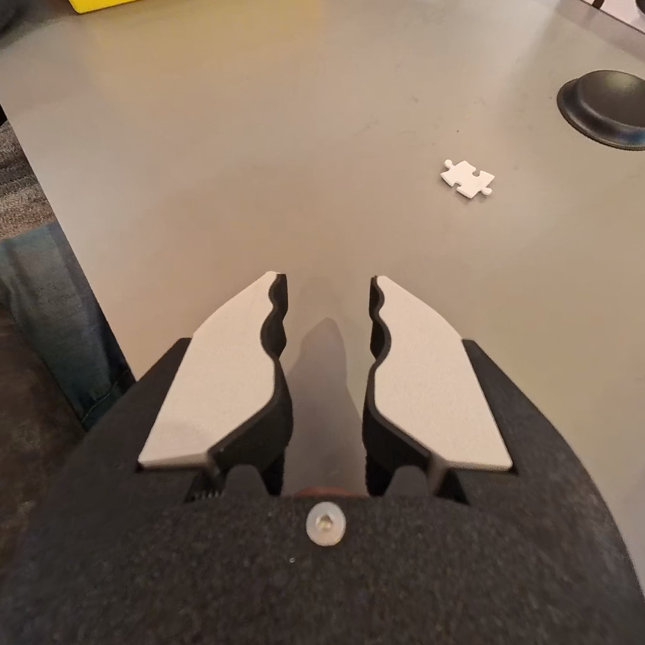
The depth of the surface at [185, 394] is 8 cm.
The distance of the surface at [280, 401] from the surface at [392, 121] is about 25 cm.
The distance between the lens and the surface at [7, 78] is 25 cm.
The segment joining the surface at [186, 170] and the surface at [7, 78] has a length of 18 cm.
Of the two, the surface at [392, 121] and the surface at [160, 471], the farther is the surface at [392, 121].
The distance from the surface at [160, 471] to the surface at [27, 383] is 23 cm.
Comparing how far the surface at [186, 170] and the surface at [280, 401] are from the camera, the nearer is the surface at [280, 401].
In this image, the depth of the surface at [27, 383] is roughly 22 cm.
